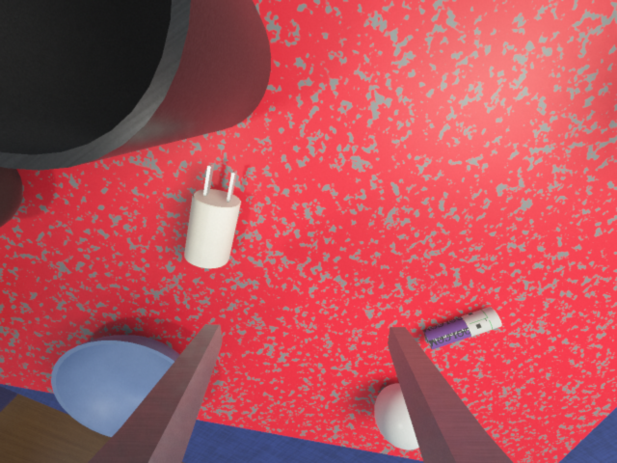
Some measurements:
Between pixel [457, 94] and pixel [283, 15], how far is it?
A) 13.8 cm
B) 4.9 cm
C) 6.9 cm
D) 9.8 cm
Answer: D
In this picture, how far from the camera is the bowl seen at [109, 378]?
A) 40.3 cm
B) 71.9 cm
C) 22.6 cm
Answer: C
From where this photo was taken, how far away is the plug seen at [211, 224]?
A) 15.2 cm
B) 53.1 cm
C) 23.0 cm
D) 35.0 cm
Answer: A
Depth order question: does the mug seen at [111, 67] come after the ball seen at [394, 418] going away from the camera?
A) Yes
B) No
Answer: B
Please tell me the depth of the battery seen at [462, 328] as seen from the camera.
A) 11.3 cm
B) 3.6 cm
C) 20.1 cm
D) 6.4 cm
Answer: C
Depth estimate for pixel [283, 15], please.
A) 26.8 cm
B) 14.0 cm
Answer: B
